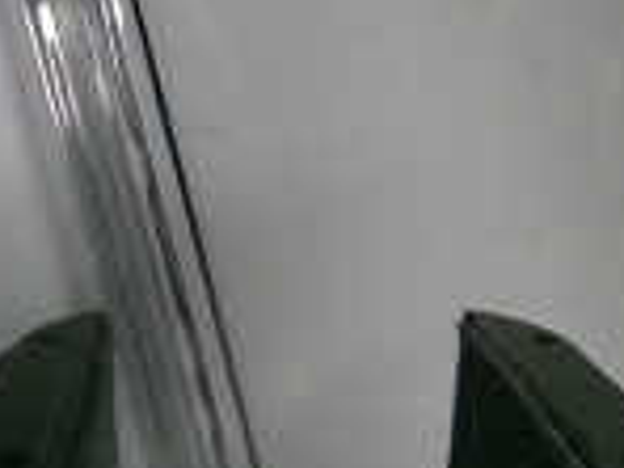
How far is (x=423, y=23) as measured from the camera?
0.480ft

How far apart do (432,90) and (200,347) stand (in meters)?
0.059

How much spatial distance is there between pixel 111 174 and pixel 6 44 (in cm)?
1.8

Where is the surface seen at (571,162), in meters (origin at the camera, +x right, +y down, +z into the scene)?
(0.044, -0.012, 0.168)

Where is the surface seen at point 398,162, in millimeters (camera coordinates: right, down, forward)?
(12, -10, 139)

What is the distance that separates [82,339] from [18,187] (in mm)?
19

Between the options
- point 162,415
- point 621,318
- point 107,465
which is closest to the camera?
point 107,465

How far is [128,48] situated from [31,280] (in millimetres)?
31

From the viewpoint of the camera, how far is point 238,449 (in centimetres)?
11.4

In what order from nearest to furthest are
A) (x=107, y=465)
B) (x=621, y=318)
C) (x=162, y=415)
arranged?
(x=107, y=465), (x=162, y=415), (x=621, y=318)

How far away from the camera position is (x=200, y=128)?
11.6 cm

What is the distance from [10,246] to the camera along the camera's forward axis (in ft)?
0.317

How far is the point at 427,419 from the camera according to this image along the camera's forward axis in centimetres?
13.7

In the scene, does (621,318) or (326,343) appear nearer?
(326,343)

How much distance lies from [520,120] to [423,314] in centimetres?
4.1

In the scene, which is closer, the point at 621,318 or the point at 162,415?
the point at 162,415

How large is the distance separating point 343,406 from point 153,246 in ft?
0.121

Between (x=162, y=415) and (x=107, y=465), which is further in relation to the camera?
(x=162, y=415)

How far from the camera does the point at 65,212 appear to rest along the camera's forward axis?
0.102 m

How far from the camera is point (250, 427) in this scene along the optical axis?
11.5 centimetres

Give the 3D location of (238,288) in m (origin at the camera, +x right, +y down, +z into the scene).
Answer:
(-0.010, 0.007, 0.117)

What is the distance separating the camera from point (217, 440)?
112mm

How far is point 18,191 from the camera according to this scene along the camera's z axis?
0.098 metres
